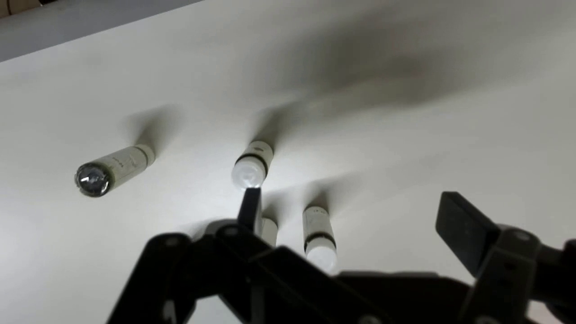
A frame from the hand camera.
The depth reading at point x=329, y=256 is 0.234 m.
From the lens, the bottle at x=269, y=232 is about 0.277 m away.
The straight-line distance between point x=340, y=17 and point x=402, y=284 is 0.229 m.
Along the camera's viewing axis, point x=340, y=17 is 0.264 m out.
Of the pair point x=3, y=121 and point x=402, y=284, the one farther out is point x=3, y=121.
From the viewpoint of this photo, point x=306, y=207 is 0.302 m away.
